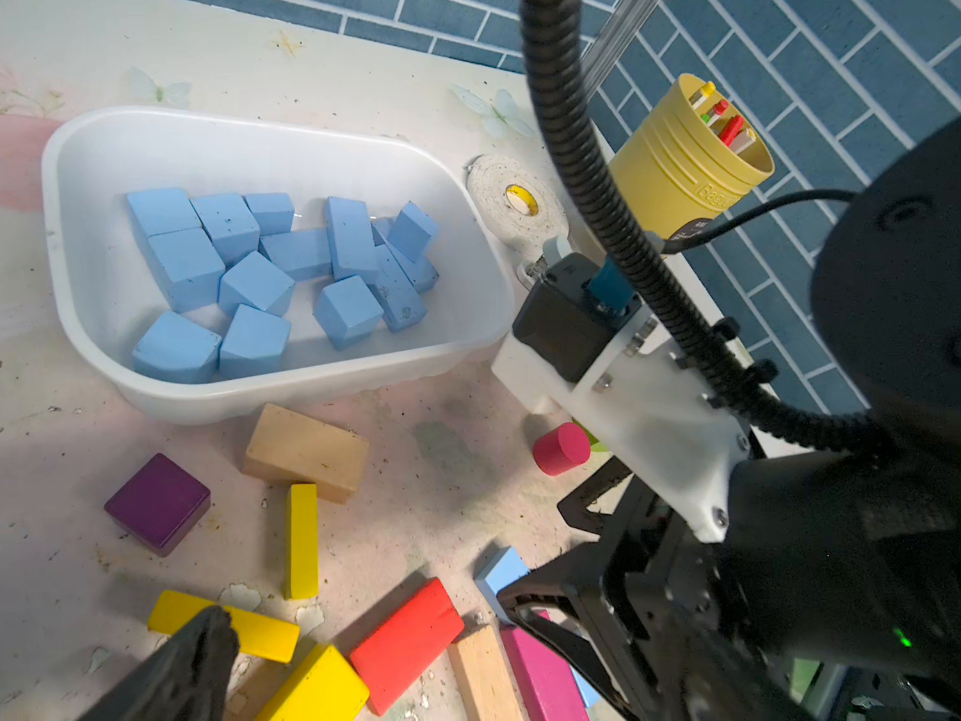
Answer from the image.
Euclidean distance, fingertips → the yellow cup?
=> That's about 406 millimeters.
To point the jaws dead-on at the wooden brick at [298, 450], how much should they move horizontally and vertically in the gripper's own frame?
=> Aligning the claw with the wooden brick at [298, 450] in the gripper's frame takes 74 millimeters left and 50 millimeters down.
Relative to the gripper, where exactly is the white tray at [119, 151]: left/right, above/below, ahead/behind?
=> Go 172 millimeters left, 79 millimeters up and 192 millimeters forward.
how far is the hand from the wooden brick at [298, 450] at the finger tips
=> 148 millimeters from the fingertips.
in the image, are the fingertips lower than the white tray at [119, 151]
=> Yes.
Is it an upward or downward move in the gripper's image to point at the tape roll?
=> It has to go up to point at the tape roll.
